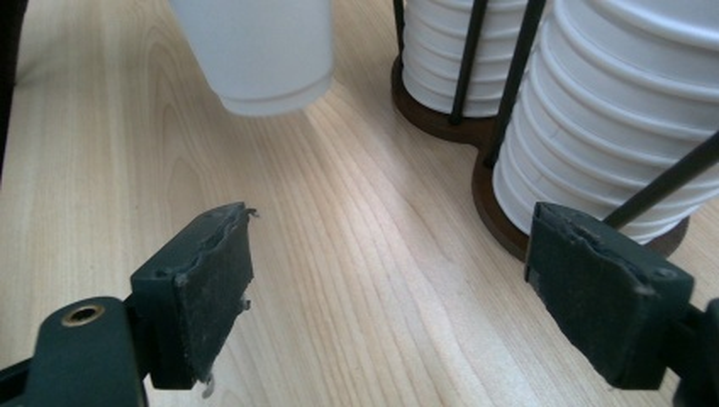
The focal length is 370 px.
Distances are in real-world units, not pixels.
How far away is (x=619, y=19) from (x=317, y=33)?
0.118 metres

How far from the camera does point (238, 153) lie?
0.249 metres

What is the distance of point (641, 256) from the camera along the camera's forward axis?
0.067 m

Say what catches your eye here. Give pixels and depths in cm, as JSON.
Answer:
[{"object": "stacks", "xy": [636, 109], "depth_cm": 10.8}]

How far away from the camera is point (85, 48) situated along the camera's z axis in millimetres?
335

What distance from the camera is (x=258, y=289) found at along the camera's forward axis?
0.649 ft

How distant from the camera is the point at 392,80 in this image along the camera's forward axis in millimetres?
256

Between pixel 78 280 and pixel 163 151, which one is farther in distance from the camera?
pixel 163 151

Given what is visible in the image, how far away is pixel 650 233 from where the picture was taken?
0.156m

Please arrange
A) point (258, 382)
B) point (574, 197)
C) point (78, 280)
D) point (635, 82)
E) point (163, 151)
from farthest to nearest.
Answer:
point (163, 151), point (78, 280), point (258, 382), point (574, 197), point (635, 82)

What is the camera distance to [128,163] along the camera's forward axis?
0.255 metres

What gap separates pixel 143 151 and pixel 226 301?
226 mm

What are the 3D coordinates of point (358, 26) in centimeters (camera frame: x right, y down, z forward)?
(0.0, -14.9, 31.0)

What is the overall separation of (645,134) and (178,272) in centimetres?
13.2

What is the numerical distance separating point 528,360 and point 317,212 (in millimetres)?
132

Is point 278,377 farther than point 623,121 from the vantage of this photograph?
Yes

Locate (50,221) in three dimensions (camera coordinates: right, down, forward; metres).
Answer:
(-0.200, 0.012, 0.237)

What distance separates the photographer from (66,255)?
0.728 ft
